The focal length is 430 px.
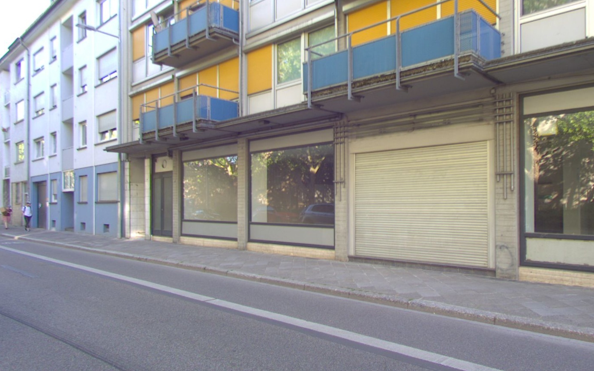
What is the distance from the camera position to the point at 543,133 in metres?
7.61

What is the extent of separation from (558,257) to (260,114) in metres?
7.54

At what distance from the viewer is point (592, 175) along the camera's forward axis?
12.9 m

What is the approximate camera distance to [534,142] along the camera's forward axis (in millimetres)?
8012

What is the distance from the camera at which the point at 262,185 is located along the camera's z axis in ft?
44.7

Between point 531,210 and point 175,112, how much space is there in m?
10.2

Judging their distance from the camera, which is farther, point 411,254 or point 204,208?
point 204,208

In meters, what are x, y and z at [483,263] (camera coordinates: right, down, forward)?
(3.62, 1.47, 8.01)

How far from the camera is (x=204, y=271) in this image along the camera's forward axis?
34.3 ft

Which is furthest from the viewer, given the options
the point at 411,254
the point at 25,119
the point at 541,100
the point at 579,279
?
the point at 25,119

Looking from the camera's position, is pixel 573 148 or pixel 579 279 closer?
pixel 579 279

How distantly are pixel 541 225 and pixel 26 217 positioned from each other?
2929 centimetres

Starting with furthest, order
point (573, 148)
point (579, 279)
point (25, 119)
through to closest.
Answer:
point (25, 119), point (573, 148), point (579, 279)

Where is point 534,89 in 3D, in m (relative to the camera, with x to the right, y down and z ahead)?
(4.27, -1.68, 7.43)

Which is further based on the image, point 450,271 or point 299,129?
point 299,129

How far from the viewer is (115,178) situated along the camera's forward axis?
20.4 meters

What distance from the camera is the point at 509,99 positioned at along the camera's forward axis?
300 inches

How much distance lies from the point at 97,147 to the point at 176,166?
764 centimetres

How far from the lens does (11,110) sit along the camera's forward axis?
3388 centimetres

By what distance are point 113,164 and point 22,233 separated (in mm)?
10416

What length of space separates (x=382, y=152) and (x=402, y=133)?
26.1 inches

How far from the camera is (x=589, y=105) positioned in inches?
270

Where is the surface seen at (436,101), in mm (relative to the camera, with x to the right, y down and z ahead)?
(2885, -1697, 8711)
